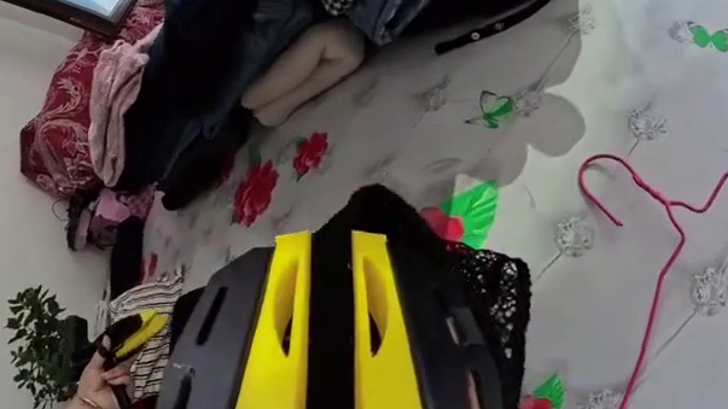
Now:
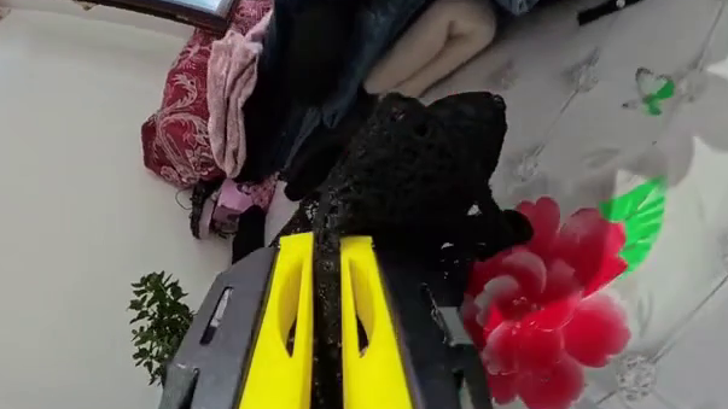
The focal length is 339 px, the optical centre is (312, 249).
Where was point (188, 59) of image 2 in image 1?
[75, 63]
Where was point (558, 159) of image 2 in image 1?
[406, 168]
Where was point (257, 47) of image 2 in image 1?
[144, 58]
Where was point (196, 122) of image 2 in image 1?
[76, 129]
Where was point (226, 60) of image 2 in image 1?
[112, 69]
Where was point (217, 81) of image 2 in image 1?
[102, 88]
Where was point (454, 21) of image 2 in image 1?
[326, 46]
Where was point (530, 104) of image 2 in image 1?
[385, 121]
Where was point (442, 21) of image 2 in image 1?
[316, 46]
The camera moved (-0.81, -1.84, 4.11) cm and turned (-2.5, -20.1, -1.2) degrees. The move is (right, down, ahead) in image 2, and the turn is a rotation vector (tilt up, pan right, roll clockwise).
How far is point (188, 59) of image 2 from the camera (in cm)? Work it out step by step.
Same point in image 1: (75, 63)
Lens distortion: too large to triangulate
Estimated depth ~ 137.2 cm
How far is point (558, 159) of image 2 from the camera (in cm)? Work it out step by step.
Same point in image 1: (406, 168)
Lens distortion: too large to triangulate
Estimated depth ~ 29.3 cm
